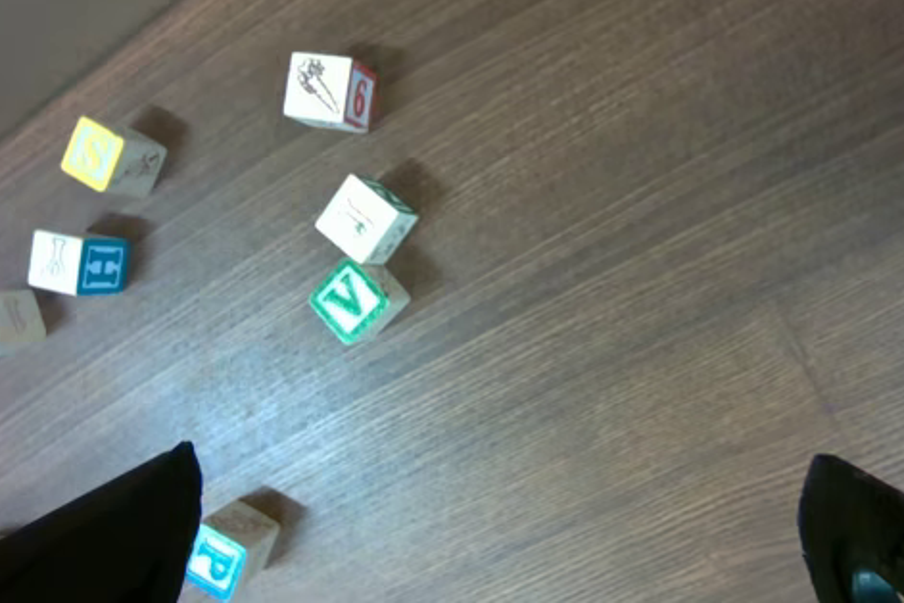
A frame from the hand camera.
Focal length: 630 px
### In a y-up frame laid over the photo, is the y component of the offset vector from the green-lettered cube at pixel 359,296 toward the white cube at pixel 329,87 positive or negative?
positive

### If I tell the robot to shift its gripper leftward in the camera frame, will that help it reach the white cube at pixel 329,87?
yes

